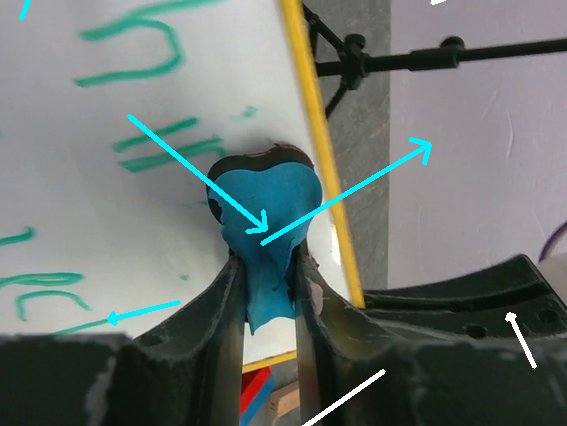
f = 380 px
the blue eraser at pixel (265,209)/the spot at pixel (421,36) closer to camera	The blue eraser at pixel (265,209).
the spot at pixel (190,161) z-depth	14.0 centimetres.
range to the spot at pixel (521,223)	57.5 centimetres.
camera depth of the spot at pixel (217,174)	12.6 centimetres.
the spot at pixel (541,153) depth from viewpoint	53.4 centimetres.
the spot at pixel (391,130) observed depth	63.9 centimetres.
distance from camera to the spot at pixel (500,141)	55.8 centimetres.
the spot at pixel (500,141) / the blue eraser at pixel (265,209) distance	54.5 centimetres.
